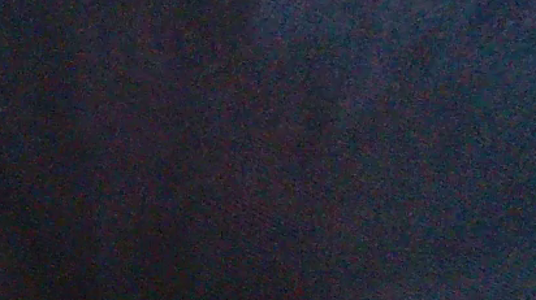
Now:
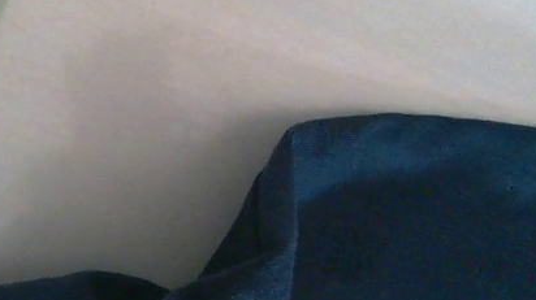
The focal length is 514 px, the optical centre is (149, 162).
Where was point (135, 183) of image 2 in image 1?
out of view
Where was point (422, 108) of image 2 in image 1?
out of view
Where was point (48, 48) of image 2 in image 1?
out of view
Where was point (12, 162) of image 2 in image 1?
out of view
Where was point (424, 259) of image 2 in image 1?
out of view
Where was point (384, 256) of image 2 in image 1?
out of view
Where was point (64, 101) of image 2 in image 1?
out of view
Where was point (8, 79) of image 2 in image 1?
out of view
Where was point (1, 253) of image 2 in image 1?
out of view
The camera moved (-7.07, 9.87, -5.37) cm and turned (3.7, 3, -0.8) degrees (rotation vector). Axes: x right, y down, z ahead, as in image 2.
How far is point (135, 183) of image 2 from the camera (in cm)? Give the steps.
In image 1: out of view, so can't triangulate
Estimated depth: about 14.9 cm
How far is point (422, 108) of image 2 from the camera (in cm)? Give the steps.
In image 1: out of view, so can't triangulate
Estimated depth: about 15.1 cm
